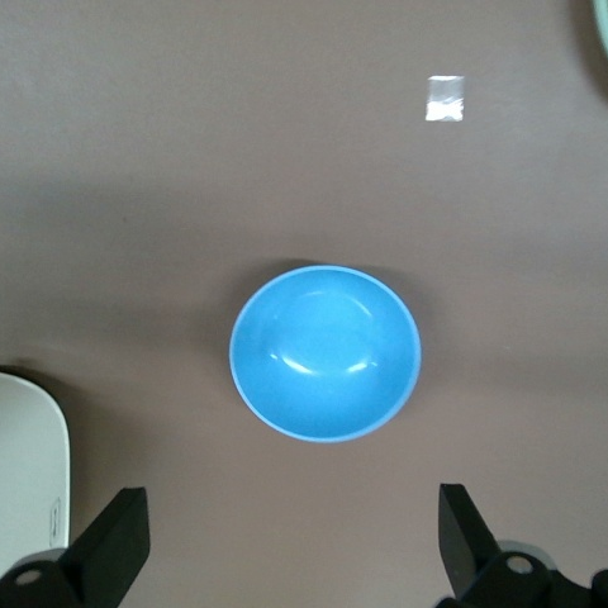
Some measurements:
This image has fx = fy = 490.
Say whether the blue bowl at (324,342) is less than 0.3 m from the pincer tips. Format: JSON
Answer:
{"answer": true}
